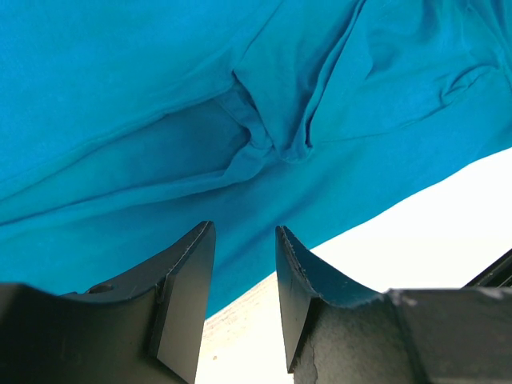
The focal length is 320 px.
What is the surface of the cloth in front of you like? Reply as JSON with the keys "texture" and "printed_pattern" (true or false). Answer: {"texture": "wrinkled and folded", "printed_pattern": false}
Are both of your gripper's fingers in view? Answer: Yes, both are
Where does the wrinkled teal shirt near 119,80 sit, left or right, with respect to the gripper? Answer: left
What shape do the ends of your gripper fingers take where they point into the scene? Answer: Tapered, angular wedges
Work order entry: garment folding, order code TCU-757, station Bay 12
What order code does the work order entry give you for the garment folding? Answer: TCU-757
